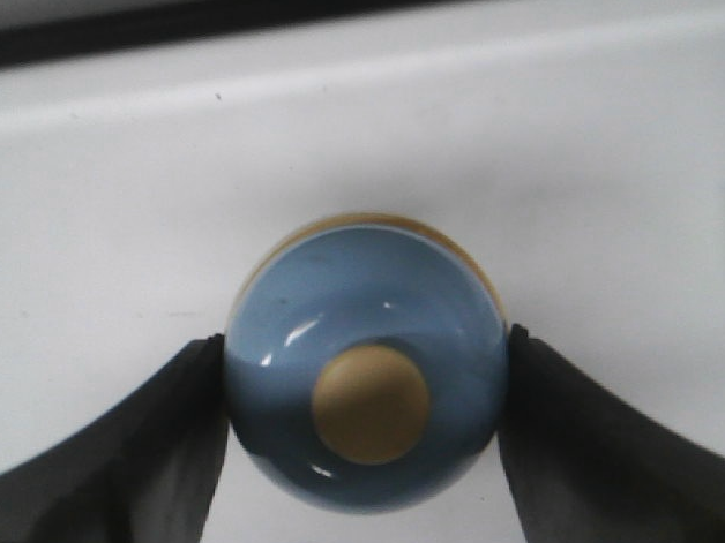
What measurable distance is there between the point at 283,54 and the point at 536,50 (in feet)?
0.31

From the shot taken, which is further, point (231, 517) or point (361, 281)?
point (231, 517)

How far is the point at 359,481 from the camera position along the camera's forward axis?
9.9cm

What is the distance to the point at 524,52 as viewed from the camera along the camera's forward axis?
0.21 metres

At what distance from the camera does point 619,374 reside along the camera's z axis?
0.21 metres

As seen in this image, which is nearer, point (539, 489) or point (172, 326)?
point (539, 489)

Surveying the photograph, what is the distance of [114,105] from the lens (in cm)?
20.7

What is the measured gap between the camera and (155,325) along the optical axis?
0.21 metres

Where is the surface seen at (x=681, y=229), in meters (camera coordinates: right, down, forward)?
(0.116, -0.015, 0.206)

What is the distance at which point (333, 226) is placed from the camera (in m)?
0.11

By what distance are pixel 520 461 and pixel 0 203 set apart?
0.20m

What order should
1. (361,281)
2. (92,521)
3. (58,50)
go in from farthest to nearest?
(58,50)
(361,281)
(92,521)

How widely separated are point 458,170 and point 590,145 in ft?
0.16

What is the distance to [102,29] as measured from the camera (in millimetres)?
200

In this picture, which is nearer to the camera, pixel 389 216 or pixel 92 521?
pixel 92 521

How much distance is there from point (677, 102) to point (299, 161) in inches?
5.52

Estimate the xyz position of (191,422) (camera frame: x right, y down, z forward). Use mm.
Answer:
(-29, 25, 96)

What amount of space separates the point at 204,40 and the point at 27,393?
14.3 centimetres

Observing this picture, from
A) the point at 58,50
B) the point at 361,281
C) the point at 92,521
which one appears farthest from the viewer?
the point at 58,50

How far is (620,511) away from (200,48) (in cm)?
19.7

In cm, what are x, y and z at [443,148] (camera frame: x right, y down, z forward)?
(3.0, -4.6, 20.7)

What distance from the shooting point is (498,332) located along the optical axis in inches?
4.15

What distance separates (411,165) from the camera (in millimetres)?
207
